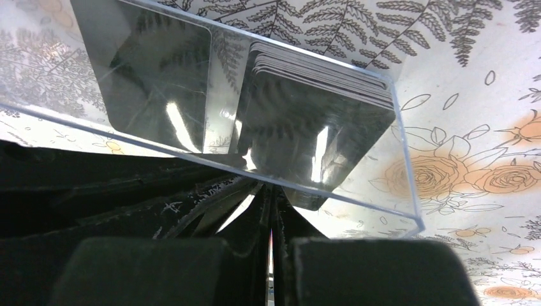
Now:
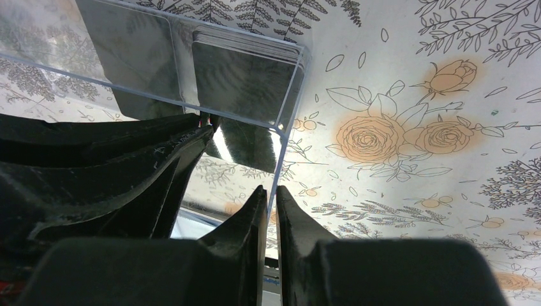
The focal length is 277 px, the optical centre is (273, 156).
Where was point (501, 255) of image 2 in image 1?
[516, 274]
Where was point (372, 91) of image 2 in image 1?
[449, 133]
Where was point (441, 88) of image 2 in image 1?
[530, 135]
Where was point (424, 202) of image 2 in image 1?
[459, 232]
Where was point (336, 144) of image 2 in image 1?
[382, 178]
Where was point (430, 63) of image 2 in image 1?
[530, 110]
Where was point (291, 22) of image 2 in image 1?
[377, 54]
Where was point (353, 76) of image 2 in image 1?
[432, 117]
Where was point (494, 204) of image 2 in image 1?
[531, 236]
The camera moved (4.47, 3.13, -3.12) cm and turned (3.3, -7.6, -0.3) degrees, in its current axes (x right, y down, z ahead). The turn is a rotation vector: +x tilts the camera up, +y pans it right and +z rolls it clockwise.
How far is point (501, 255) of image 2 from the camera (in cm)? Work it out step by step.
Same point in image 1: (516, 274)
Lens distortion: small
With the camera's turn undone = (516, 274) rotated by (-3.3, 7.6, 0.3) degrees = (598, 314)
Parallax in x = 598 - 501 = 97 px
Pixels from centre = 598 - 273 = 325 px
Depth = (focal length * move right - pixels from centre * move ahead) / parallax = (277 * 4.47 - 325 * (-3.12)) / 97 = (1238.19 - (-1014)) / 97 = 2252.19 / 97 = 23.2 cm
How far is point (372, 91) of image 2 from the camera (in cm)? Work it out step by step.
Same point in image 1: (449, 133)
Lens distortion: small
With the camera's turn undone = (449, 133) rotated by (-3.3, 7.6, 0.3) degrees = (505, 149)
Parallax in x = 505 - 372 = 133 px
Pixels from centre = 505 - 273 = 232 px
Depth = (focal length * move right - pixels from centre * move ahead) / parallax = (277 * 4.47 - 232 * (-3.12)) / 133 = (1238.19 - (-723.84)) / 133 = 1962.03 / 133 = 14.8 cm
